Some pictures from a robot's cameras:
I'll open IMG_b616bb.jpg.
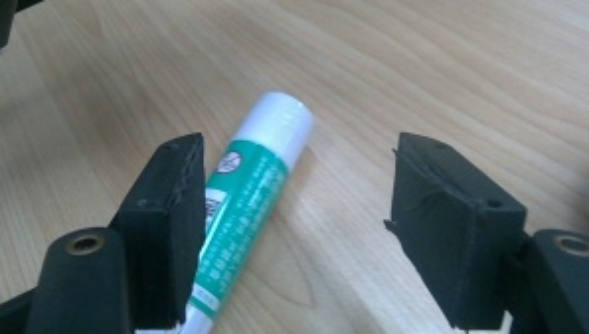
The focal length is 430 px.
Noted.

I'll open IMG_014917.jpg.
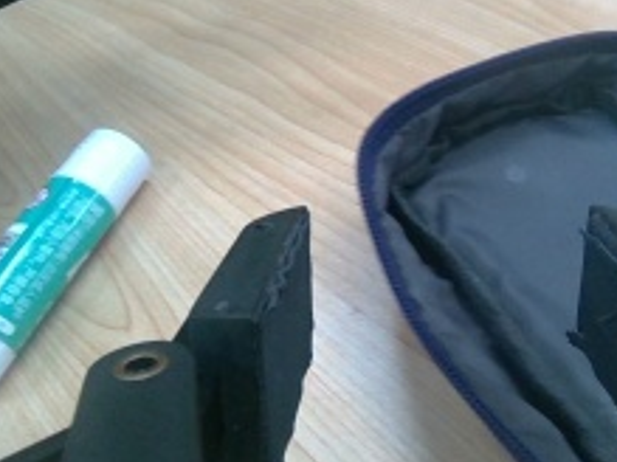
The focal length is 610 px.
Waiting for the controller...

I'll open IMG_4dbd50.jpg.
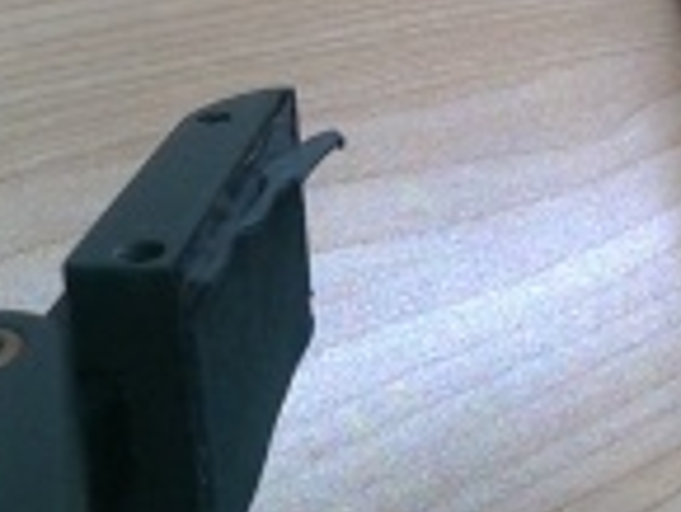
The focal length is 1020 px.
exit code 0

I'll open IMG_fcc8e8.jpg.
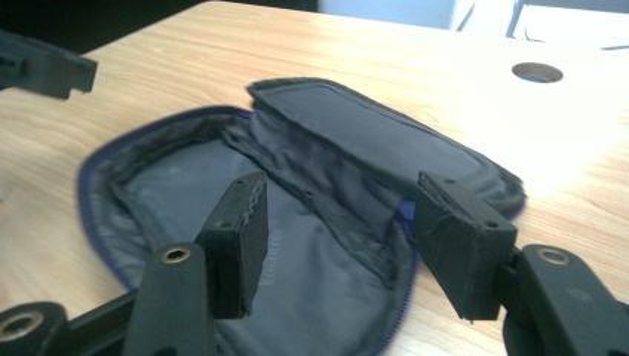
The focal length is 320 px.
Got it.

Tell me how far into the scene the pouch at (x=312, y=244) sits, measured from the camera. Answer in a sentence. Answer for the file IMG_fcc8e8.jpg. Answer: From the lens, the pouch at (x=312, y=244) is about 19.6 cm away.
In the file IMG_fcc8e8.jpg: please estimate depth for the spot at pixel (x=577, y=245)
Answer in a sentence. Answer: Along the camera's viewing axis, the spot at pixel (x=577, y=245) is 19.5 cm out.
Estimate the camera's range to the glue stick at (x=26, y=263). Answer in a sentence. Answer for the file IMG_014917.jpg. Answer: The glue stick at (x=26, y=263) is at a depth of 20.1 cm.
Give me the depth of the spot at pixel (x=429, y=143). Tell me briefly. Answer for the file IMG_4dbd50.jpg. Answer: The depth of the spot at pixel (x=429, y=143) is 18.9 cm.
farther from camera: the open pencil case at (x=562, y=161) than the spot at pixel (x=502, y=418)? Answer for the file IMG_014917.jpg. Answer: yes
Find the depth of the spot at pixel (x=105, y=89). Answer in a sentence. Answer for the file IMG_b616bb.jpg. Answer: By my estimate, the spot at pixel (x=105, y=89) is 20.8 cm from the camera.
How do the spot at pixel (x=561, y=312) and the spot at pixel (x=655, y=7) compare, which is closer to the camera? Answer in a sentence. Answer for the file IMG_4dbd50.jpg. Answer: The spot at pixel (x=561, y=312) and the spot at pixel (x=655, y=7) differ in depth, and the closer of them is the spot at pixel (x=561, y=312).
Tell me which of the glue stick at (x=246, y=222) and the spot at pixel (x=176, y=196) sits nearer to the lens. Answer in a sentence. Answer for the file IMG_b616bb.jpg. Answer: Of the glue stick at (x=246, y=222) and the spot at pixel (x=176, y=196), the camera is closer to the spot at pixel (x=176, y=196).
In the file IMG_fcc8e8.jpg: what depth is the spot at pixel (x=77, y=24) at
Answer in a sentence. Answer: The camera is separated from the spot at pixel (x=77, y=24) by 54.4 cm.
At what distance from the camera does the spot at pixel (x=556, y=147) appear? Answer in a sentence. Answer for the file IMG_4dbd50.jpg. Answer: The distance from the camera to the spot at pixel (x=556, y=147) is 19.5 cm.
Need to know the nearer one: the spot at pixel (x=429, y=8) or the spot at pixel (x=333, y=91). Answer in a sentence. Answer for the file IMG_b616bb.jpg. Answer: Looking at the spot at pixel (x=429, y=8) and the spot at pixel (x=333, y=91), what sits nearer the lens is the spot at pixel (x=333, y=91).
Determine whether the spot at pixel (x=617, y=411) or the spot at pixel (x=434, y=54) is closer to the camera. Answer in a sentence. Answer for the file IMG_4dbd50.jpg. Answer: Of the spot at pixel (x=617, y=411) and the spot at pixel (x=434, y=54), the camera is closer to the spot at pixel (x=617, y=411).
